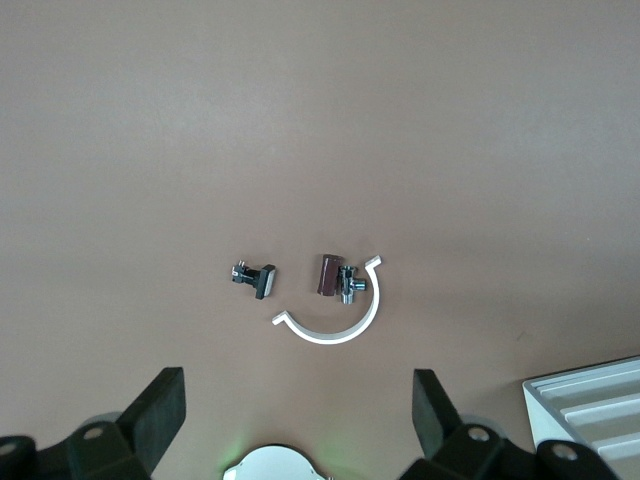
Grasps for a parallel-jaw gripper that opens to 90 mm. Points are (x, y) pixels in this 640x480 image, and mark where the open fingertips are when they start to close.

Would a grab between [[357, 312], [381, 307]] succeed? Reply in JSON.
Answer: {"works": true}

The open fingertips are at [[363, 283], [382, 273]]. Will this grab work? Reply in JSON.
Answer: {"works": true}

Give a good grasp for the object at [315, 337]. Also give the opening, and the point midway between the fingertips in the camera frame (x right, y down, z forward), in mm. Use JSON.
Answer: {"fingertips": [[348, 318], [358, 339]], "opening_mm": 40, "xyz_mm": [50, 138, 632]}

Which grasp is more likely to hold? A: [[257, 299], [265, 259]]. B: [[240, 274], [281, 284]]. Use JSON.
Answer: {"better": "A", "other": "slips"}

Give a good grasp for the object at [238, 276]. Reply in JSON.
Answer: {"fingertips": [[254, 304], [266, 253]]}

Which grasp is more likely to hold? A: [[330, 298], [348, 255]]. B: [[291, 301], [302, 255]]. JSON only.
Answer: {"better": "A", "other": "misses"}

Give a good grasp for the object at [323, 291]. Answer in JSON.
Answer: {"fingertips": [[330, 300], [350, 258]]}

